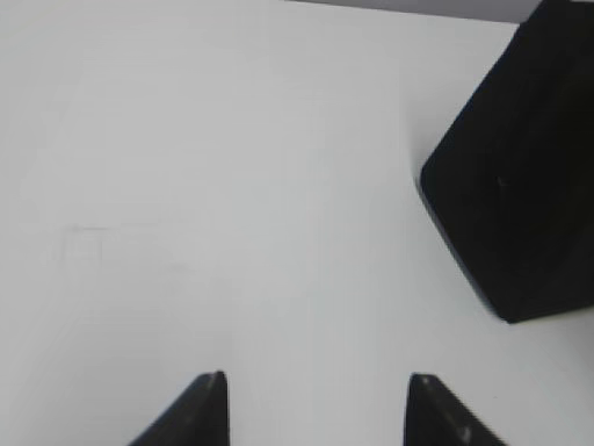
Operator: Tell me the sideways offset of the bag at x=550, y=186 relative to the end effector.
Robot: right by 0.151 meters
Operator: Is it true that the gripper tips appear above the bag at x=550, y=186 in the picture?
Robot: no
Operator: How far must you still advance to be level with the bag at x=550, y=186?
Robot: 0.263 meters
